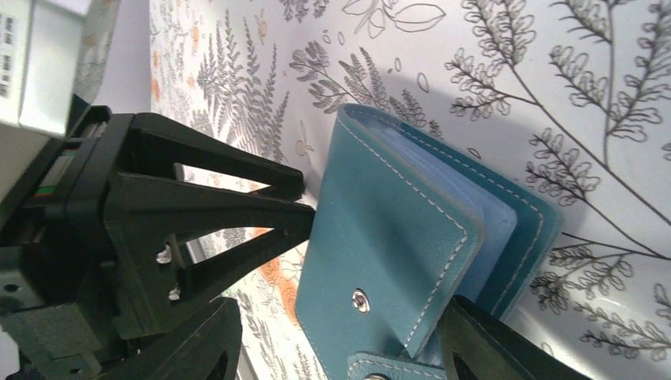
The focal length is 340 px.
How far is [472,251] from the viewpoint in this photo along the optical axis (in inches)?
2.98

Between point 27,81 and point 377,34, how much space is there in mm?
104

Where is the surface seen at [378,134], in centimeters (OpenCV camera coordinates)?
(1.3, -1.9, 11.0)

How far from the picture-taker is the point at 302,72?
0.541 ft

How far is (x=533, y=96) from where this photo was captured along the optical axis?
0.085m

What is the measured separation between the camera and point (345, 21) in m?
0.136

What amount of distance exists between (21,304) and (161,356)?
6.6 centimetres

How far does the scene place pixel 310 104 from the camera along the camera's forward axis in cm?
16.3

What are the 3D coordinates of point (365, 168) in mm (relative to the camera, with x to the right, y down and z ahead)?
(9, -8, 106)

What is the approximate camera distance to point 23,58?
0.264ft

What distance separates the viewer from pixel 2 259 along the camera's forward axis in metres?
0.087

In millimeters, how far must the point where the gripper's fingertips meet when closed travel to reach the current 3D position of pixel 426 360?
27

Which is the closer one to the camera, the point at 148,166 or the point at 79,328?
the point at 79,328

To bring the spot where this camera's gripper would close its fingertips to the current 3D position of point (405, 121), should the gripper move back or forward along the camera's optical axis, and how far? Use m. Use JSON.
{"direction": "forward", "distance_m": 0.022}

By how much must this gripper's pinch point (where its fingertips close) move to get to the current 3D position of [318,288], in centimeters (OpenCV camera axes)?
(-1.0, 0.5, 4.5)

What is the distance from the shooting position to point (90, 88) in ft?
0.322

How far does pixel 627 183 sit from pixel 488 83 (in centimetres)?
4.1

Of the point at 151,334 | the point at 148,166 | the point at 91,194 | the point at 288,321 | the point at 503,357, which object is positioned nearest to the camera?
the point at 503,357

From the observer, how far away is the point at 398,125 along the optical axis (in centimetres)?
11.8

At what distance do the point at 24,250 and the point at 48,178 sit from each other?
0.033 m

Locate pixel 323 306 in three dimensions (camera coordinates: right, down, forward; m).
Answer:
(-0.006, 0.046, 0.138)

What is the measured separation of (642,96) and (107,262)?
0.151 metres

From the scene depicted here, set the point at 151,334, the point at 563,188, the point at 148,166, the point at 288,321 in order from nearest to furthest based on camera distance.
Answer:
the point at 563,188, the point at 151,334, the point at 148,166, the point at 288,321

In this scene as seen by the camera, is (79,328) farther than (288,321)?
No

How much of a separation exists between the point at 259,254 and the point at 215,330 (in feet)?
0.226

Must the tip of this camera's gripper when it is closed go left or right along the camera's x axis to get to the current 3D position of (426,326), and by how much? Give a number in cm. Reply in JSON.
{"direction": "right", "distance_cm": 2.1}

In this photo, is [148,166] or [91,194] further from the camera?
[148,166]
